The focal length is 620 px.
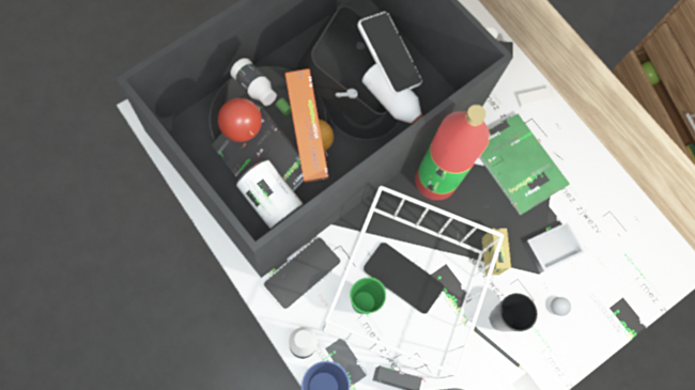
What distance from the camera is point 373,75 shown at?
120.8 centimetres

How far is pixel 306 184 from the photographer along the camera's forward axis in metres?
1.280

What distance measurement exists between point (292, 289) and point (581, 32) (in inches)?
74.95

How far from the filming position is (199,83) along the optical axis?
126.9 centimetres

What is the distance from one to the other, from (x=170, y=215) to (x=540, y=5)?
1413 millimetres

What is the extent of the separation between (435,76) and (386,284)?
0.487 m

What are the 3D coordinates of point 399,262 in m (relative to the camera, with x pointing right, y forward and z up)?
(0.103, 1.233, -0.134)

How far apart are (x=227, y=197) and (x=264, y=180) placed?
18.9 centimetres

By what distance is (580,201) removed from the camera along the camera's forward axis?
1319 millimetres

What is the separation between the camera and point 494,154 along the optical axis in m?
1.322

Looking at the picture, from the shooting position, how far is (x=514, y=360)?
1190 mm

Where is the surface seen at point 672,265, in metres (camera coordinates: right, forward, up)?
(0.669, 1.289, -0.146)

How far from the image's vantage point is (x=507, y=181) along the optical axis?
4.280 feet

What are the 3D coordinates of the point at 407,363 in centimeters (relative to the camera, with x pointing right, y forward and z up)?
(11.4, 117.2, -32.1)

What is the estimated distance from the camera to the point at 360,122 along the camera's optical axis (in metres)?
1.267

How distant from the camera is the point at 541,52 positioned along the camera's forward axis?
1379mm
